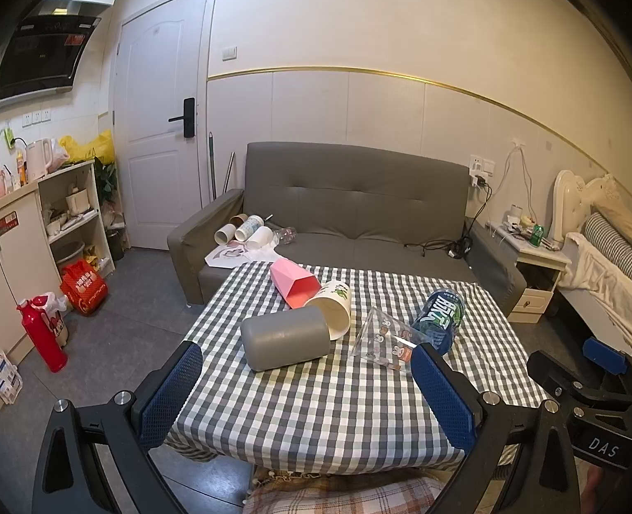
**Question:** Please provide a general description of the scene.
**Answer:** The photo shows a compact living space with a sofa against the wall, a closed door, and part of a bed at the right. In the foreground, several cups and containers lie on a cloth-covered table between the jaws of a gripper. Shelves holding assorted household items stand along the left side.

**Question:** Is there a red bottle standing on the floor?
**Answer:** Yes, there is.

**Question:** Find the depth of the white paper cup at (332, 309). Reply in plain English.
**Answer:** The distance between the lens and the white paper cup at (332, 309) is 13.7 inches.

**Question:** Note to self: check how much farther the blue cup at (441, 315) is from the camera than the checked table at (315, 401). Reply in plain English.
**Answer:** With the checked table at (315, 401) set to zero depth, the blue cup at (441, 315) sits at 2.2 inches.

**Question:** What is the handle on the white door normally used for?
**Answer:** It is normally used to open and close the door.

